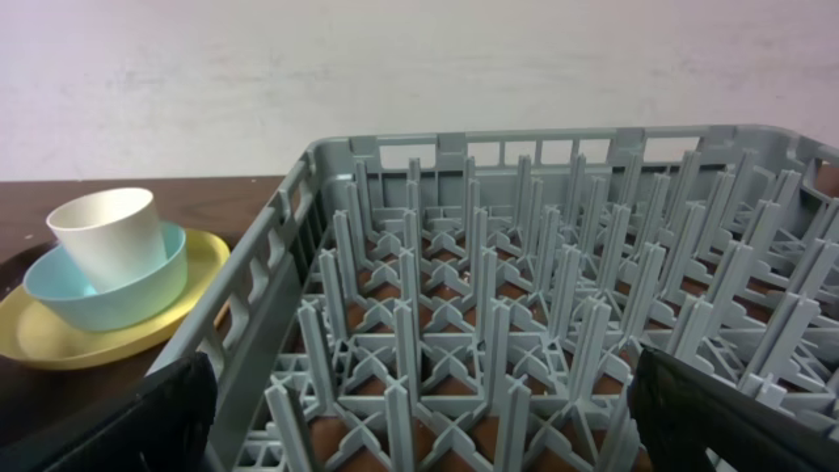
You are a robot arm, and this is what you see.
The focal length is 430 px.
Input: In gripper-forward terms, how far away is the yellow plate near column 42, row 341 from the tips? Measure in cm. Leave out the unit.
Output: 19.7
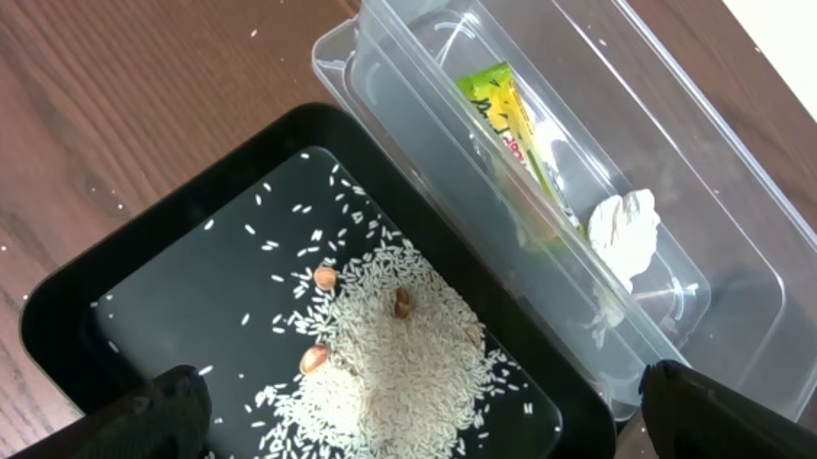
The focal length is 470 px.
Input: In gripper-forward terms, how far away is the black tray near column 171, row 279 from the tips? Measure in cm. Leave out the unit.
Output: 15.1
